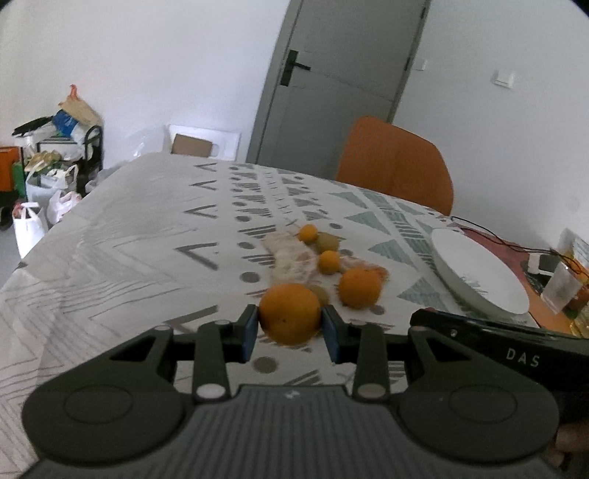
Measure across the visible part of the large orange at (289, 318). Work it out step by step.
Real size ≈ 3.3 cm
Edge pixels: (288, 284), (290, 345)
Apparent size = sqrt((290 - 288)^2 + (345 - 284)^2) = 61 px
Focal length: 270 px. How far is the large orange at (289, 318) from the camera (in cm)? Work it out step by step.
Distance from the camera = focal length * real size / apparent size = 270 * 3.3 / 61 = 14.6 cm
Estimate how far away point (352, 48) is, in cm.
134.7
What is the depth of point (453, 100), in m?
1.110
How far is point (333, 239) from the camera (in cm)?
31.6
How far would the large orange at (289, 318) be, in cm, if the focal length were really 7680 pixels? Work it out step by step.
Distance from the camera = focal length * real size / apparent size = 7680 * 3.3 / 61 = 415.5 cm
